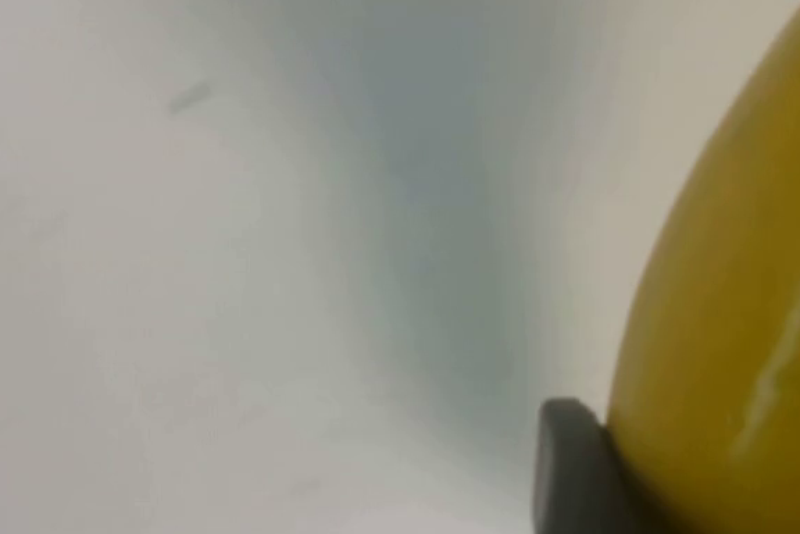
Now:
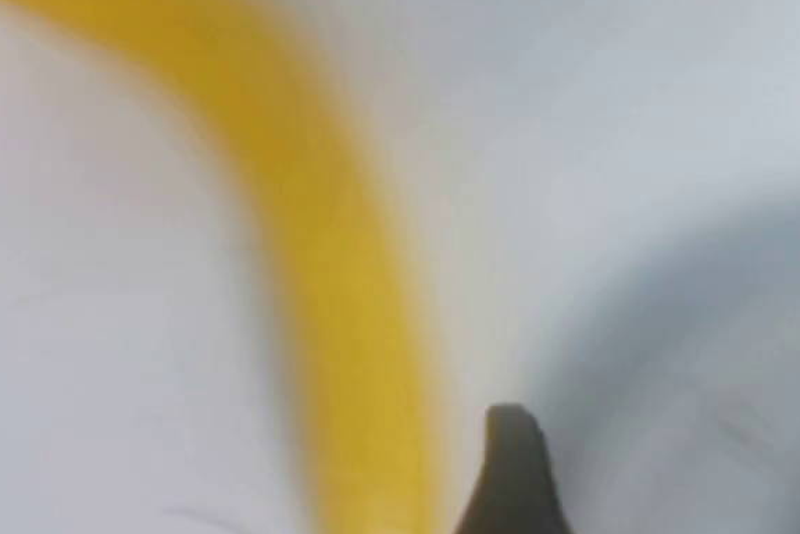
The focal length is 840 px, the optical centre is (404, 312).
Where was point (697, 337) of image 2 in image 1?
out of view
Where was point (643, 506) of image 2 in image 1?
out of view
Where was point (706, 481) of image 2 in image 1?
out of view
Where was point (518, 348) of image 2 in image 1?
out of view
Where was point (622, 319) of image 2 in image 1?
out of view
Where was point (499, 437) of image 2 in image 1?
on the gripper
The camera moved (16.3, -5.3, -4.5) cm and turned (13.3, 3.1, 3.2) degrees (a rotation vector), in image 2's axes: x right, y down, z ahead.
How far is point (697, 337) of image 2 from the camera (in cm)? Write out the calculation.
Match in image 1: out of view, so can't triangulate
Depth by eye ≈ 22.3 cm
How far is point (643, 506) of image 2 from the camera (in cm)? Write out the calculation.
Match in image 1: out of view, so can't triangulate
Depth by eye ≈ 22.6 cm
